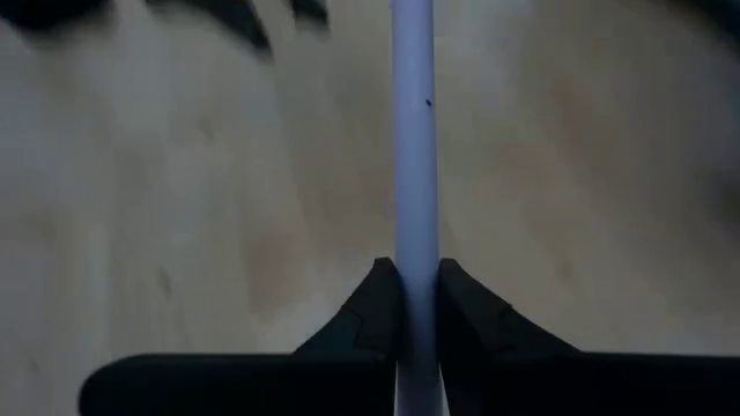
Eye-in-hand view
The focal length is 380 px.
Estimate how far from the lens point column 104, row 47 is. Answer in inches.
13.2 inches.

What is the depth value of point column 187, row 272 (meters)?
0.223 meters, roughly.

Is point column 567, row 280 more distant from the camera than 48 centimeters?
No.

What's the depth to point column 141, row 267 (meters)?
About 0.227 meters.

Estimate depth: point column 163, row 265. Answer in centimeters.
It's 22.7 centimeters away.

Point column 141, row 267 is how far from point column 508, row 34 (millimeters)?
Around 308 millimeters.

